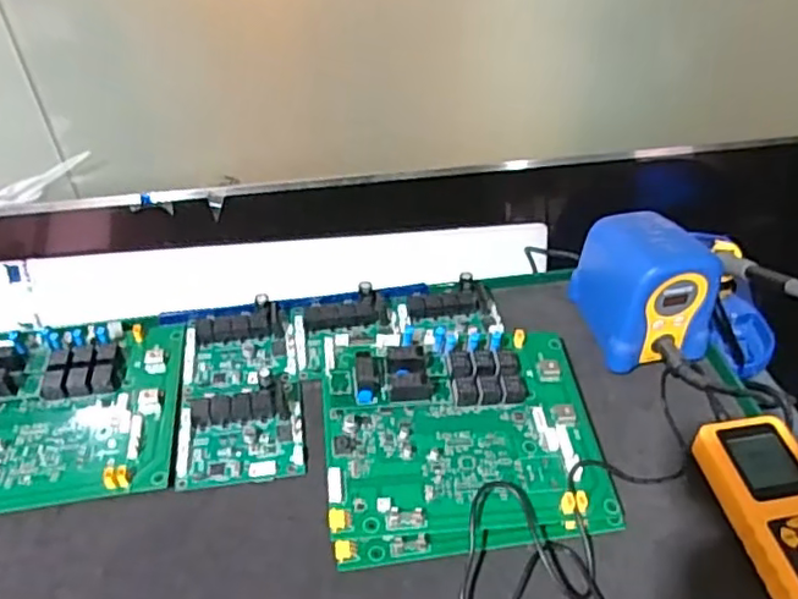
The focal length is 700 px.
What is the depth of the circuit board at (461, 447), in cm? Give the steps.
Endpoints: (327, 478), (597, 438)
True span ≈ 21.0 cm
Span in the image = √((597 - 327)² + (478 - 438)²) = 273 px
Depth = focal length · true span / span in the image = 700 · 21.0 / 273 = 53.8 cm
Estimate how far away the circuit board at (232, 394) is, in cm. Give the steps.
Endpoints: (260, 297), (259, 482)
True span ≈ 15.2 cm
Span in the image = √((260 - 259)² + (482 - 297)²) = 185 px
Depth = focal length · true span / span in the image = 700 · 15.2 / 185 = 57.5 cm
